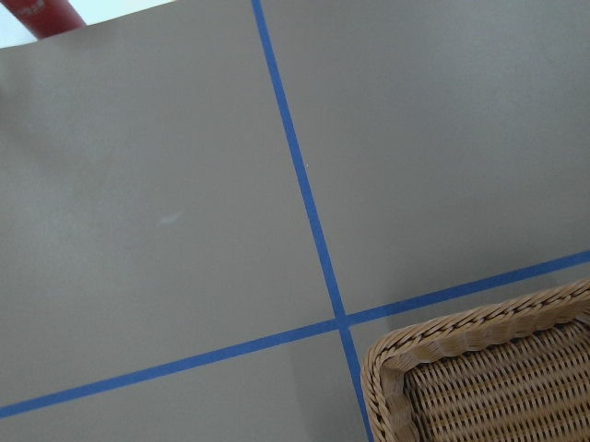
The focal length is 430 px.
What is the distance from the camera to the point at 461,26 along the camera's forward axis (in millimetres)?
464

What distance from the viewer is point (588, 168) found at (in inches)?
16.36

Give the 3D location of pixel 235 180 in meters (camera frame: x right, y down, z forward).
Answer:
(-0.062, -0.045, 0.444)

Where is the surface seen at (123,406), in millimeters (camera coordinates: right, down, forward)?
(-161, 172, 399)

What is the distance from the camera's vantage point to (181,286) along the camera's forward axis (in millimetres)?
422

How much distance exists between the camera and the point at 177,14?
501 millimetres

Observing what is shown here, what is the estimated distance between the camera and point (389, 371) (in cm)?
33.9

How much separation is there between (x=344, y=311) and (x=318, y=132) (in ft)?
0.61

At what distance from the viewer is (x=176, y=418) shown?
39.2cm

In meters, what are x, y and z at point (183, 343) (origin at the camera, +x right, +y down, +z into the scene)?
(-0.106, 0.116, 0.409)

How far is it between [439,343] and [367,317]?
78 mm

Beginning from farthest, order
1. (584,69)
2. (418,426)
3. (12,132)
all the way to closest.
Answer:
1. (12,132)
2. (584,69)
3. (418,426)

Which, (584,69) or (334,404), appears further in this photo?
(584,69)

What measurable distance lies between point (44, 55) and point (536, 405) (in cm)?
62.4

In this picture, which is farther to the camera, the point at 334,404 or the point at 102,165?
the point at 102,165

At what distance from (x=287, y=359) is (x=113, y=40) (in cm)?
41.1

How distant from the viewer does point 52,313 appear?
427 millimetres

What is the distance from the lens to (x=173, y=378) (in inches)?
15.79

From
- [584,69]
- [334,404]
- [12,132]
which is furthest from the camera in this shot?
[12,132]

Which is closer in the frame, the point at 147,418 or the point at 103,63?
the point at 147,418

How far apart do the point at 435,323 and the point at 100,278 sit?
0.32m

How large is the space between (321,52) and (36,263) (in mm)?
376

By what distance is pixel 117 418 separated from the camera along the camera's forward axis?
0.40 meters
